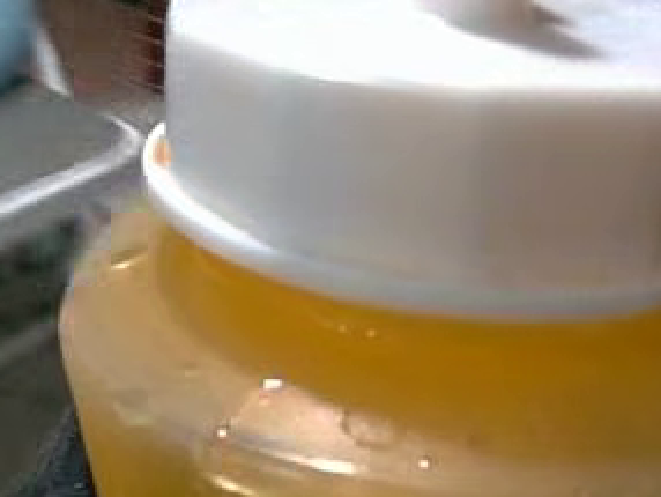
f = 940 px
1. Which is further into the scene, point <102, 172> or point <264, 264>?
point <102, 172>
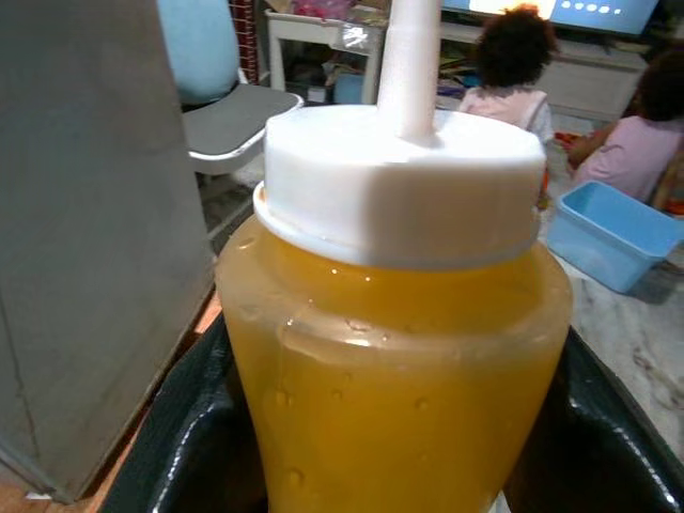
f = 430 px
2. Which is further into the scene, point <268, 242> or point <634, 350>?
point <634, 350>
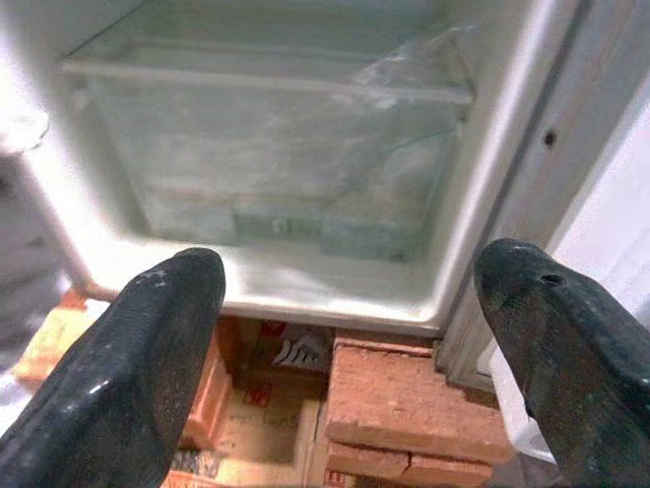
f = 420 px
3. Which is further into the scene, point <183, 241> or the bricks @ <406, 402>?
point <183, 241>
